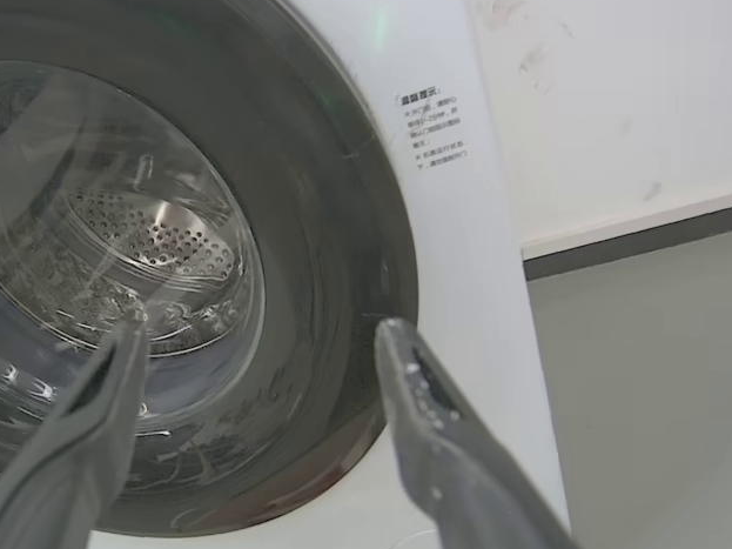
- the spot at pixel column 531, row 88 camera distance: 0.936 m
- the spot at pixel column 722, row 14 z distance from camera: 0.884 m
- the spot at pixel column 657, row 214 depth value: 1.034 m
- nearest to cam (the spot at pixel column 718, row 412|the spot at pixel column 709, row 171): the spot at pixel column 718, row 412
